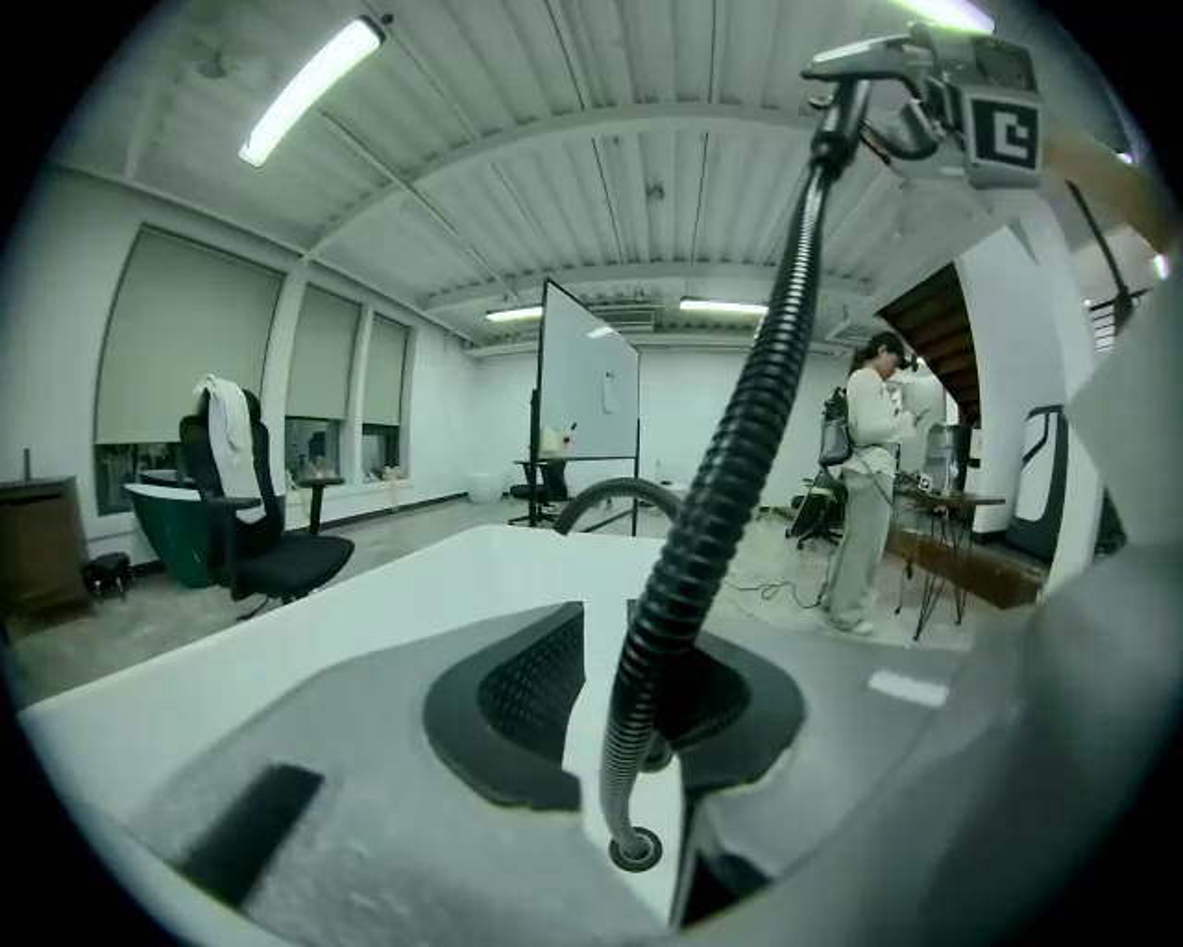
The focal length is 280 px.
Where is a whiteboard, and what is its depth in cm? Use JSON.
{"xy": [592, 380], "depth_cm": 161.0}
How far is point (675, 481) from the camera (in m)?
4.11
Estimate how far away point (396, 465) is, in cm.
344.7
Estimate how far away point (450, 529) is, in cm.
286.9
